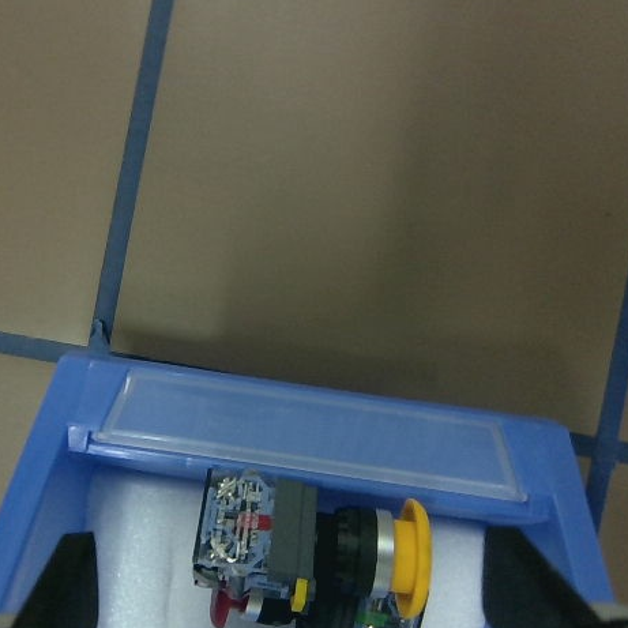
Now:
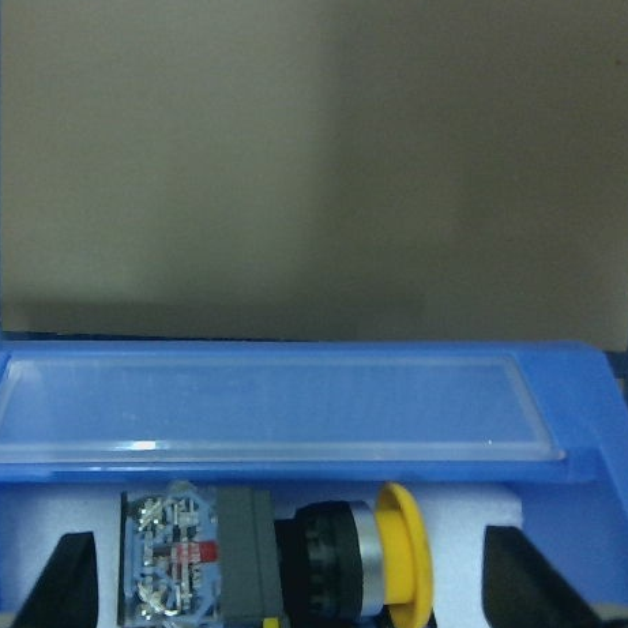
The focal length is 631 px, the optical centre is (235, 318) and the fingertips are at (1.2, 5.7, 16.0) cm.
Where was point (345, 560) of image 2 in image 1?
[365, 549]
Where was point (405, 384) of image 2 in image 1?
[417, 432]
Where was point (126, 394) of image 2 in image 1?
[212, 408]
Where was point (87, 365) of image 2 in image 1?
[185, 384]
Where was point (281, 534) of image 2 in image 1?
[320, 521]
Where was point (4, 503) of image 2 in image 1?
[95, 483]
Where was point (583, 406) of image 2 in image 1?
[545, 465]
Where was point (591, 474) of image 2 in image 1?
[545, 515]
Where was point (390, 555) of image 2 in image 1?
[399, 553]
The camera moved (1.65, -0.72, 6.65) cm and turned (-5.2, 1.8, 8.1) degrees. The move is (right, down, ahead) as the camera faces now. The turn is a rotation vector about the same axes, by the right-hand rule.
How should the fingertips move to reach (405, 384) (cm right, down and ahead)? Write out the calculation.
Match in image 1: (417, 432)
Lens distortion: small
Corrected for the turn = (417, 432) rotated by (5.2, -1.8, -8.1) degrees = (404, 348)
Parallax in y = 348 - 384 = -36 px
Pixels from centre = 348 - 318 = 30 px
Depth = (focal length * move down - pixels from centre * move ahead) / parallax = (631 * (-0.72) - 30 * 6.65) / (-36) = (-454.32 - 199.5) / (-36) = -653.82 / (-36) = 18.2 cm
Right of the camera = (x - centre x) * depth / focal length = (405 - 235) * 18.2 / 631 = 4.9 cm
Down from the camera = (y - centre y) * depth / focal length = (384 - 318) * 18.2 / 631 = 1.9 cm
From the fingertips = (right, down, depth) - fingertips = (4.9, 1.9, 18.2) - (1.2, 5.7, 16.0) = (3.7, -3.8, 2.2) cm
Between the fingers? no
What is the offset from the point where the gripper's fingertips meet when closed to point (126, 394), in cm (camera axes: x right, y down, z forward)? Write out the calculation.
Match in image 1: (212, 408)
Lens distortion: small
Corrected for the turn = (212, 408) rotated by (5.2, -1.8, -8.1) degrees = (201, 354)
Parallax in x = 201 - 126 = 75 px
Pixels from centre = 201 - 235 = -34 px
Depth = (focal length * move right - pixels from centre * move ahead) / parallax = (631 * 1.65 - (-34) * 6.65) / 75 = (1041.15 - (-226.1)) / 75 = 1267.25 / 75 = 16.9 cm
Right of the camera = (x - centre x) * depth / focal length = (126 - 235) * 16.9 / 631 = -2.9 cm
Down from the camera = (y - centre y) * depth / focal length = (394 - 318) * 16.9 / 631 = 2.0 cm
From the fingertips = (right, down, depth) - fingertips = (-2.9, 2.0, 16.9) - (1.2, 5.7, 16.0) = (-4.1, -3.7, 0.9) cm
Between the fingers? no
